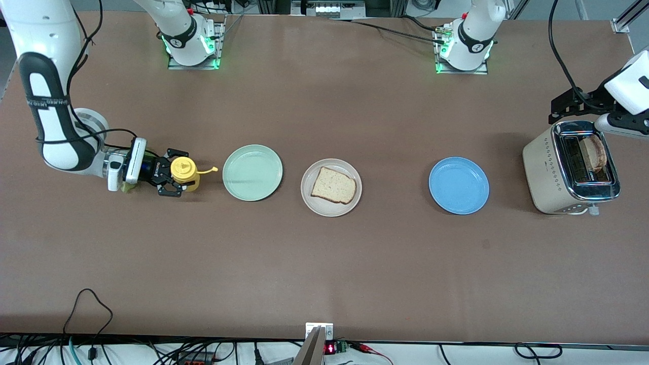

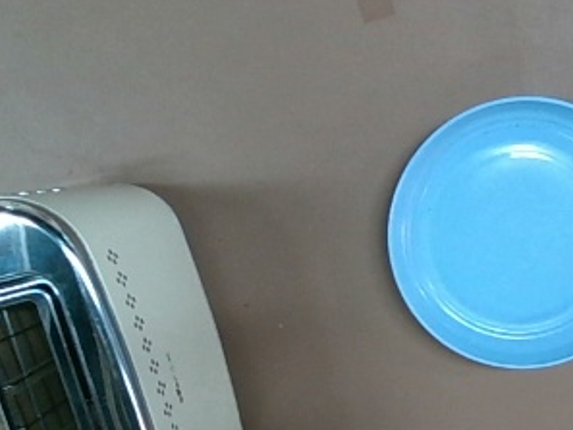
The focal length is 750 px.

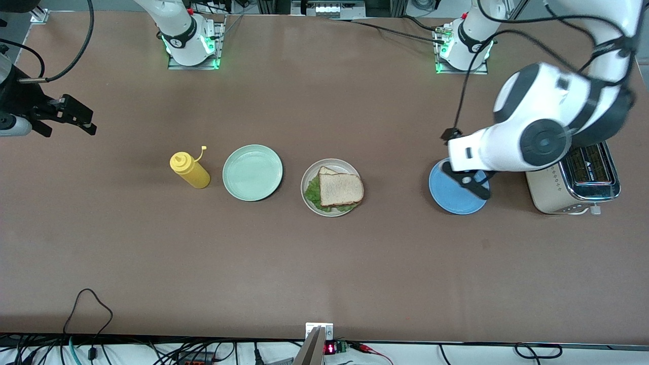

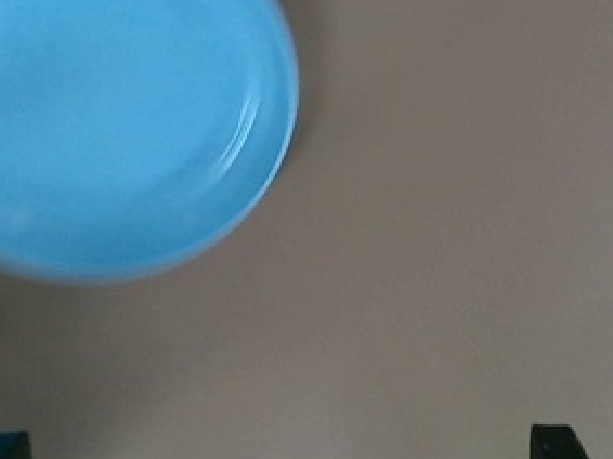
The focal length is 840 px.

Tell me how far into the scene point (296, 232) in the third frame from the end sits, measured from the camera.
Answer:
57cm
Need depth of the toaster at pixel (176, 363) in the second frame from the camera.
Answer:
47cm
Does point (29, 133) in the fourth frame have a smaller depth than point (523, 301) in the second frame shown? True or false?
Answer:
true
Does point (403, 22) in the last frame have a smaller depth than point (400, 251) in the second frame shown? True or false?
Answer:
true
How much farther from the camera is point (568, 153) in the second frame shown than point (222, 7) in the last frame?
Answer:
14cm
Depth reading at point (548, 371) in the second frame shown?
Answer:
55cm
